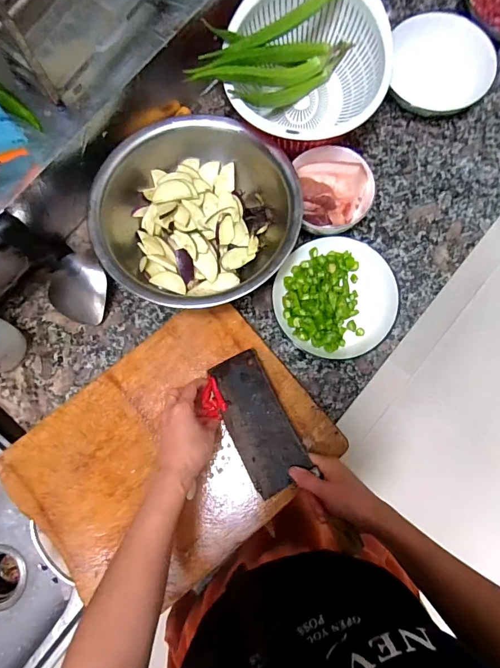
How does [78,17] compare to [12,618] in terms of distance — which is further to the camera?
[12,618]

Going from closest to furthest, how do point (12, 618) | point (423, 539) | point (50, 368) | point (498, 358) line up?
point (423, 539), point (50, 368), point (12, 618), point (498, 358)

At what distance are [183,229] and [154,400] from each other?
238mm

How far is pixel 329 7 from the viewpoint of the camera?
0.598 meters

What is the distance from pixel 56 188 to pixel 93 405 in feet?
1.021

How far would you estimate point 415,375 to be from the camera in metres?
1.364

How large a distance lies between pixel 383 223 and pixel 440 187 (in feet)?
0.342

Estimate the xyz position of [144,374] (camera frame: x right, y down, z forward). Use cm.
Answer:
(-14.7, 5.6, 54.5)

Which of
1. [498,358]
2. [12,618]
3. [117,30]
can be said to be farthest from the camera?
[498,358]

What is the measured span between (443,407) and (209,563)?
109.5 cm

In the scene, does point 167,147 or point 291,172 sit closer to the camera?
point 291,172

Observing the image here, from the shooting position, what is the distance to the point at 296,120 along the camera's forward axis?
620mm

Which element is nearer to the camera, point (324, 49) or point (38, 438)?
point (38, 438)

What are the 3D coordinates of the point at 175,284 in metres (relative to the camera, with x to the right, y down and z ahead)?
(-0.102, -0.067, 0.540)

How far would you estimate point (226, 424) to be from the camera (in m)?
0.524

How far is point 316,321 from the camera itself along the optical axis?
1.768ft

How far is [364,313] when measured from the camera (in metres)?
0.559

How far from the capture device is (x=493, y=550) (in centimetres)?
114.9

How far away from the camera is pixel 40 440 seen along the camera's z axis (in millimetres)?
526

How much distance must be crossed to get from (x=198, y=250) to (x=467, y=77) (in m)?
0.489

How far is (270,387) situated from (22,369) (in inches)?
14.22

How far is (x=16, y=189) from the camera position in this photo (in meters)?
0.496

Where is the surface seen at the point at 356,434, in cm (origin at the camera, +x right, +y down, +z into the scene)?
(38.5, 36.4, 140.0)
